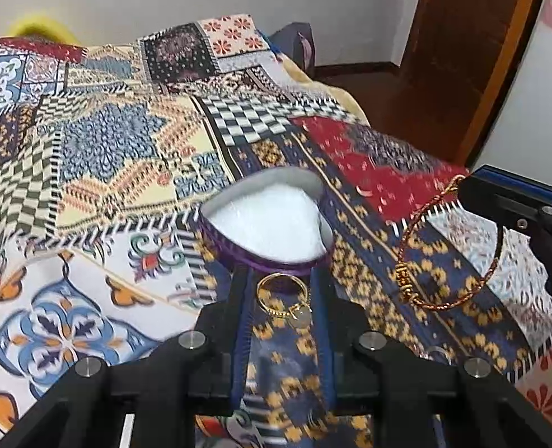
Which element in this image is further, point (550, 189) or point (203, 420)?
point (203, 420)

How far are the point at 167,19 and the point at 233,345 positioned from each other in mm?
1496

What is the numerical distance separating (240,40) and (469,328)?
2.342ft

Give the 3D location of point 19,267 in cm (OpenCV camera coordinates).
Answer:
(-18.5, 3.6, 19.7)

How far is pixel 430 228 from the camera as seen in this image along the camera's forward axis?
0.27 metres

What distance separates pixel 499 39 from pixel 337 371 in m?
1.90

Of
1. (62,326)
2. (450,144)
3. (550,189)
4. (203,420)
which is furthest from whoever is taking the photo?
(450,144)

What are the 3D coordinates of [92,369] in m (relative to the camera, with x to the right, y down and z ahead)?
(-0.042, 0.035, 0.067)

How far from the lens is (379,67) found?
2.03m

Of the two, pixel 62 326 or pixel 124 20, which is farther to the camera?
pixel 124 20

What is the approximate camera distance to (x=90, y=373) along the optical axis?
0.214 ft

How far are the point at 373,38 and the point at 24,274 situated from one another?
2.18 meters

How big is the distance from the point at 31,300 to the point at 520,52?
1.31 m

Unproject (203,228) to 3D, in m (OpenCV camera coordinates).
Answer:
(-0.053, 0.004, 0.247)

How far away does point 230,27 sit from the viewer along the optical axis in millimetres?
694

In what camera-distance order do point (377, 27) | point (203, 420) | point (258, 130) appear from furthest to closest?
1. point (377, 27)
2. point (258, 130)
3. point (203, 420)

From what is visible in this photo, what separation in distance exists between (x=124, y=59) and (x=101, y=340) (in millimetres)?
660

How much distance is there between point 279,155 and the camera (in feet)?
1.10

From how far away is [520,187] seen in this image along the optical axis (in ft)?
0.42

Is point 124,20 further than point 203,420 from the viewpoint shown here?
Yes

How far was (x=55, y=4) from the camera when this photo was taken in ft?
2.96

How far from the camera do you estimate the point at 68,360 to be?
161mm

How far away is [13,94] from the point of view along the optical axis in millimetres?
416
